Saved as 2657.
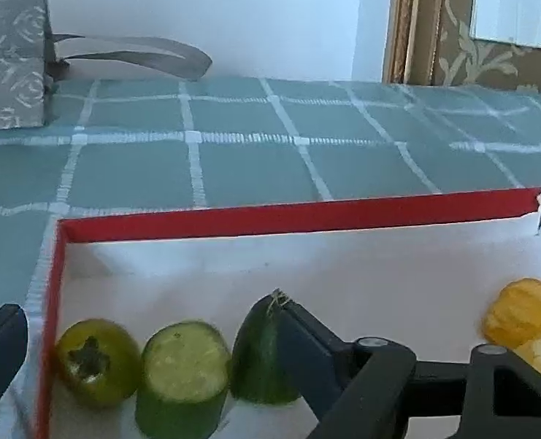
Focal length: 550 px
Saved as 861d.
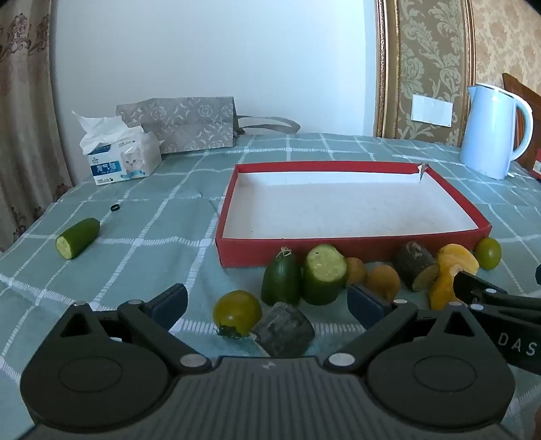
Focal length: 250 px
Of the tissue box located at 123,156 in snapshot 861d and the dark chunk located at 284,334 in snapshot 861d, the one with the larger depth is the tissue box.
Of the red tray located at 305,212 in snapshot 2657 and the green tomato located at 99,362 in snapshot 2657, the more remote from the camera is the red tray.
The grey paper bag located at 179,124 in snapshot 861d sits 51.8 centimeters from the camera.
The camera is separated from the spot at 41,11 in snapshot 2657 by 38.5 centimeters.
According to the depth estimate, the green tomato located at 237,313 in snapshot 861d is 16.1 centimeters from the camera.
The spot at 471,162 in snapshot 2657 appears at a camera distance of 46.5 centimeters.
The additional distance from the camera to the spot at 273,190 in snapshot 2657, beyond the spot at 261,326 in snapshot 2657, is 17.6 centimeters.
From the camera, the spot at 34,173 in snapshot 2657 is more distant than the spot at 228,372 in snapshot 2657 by 17.2 centimeters.
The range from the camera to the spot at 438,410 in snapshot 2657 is 9.7 centimeters.
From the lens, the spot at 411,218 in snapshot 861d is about 29.6 centimeters away.
